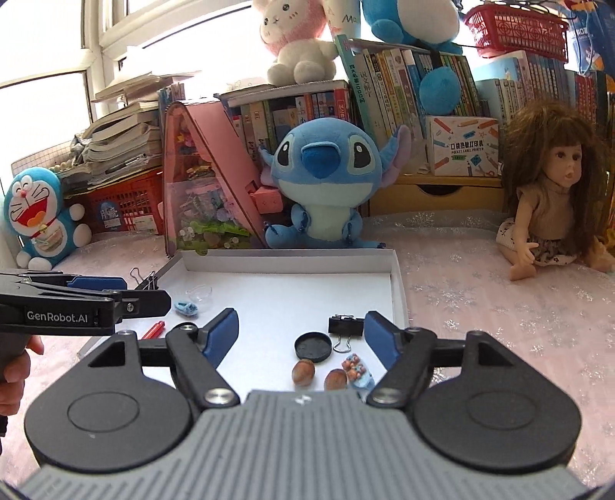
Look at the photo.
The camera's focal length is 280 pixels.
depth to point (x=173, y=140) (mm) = 351
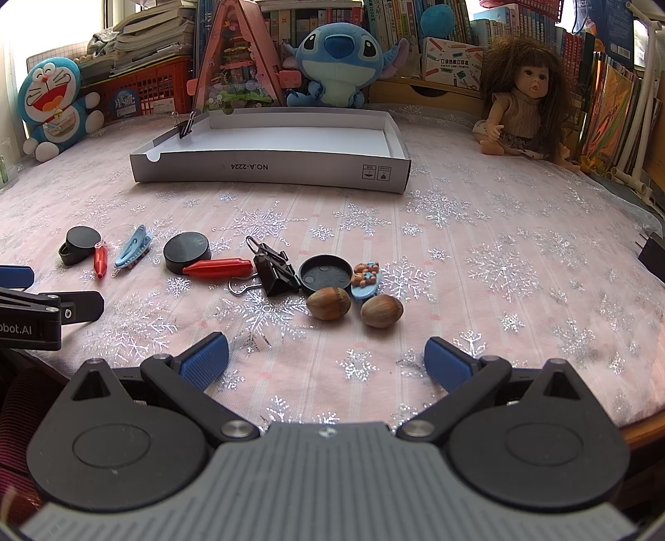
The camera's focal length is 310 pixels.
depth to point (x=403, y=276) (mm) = 199
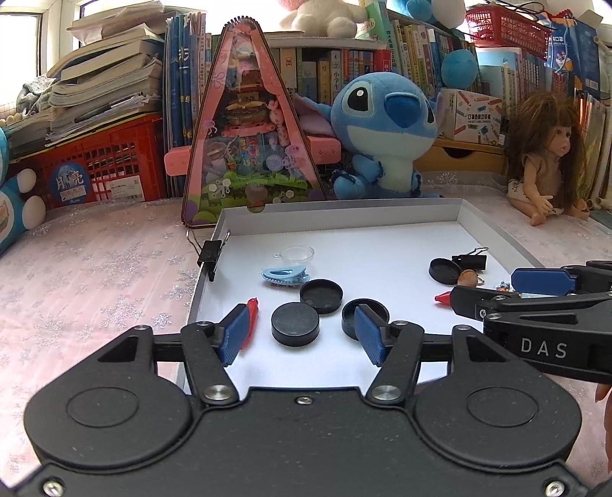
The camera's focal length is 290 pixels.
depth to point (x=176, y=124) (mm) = 372
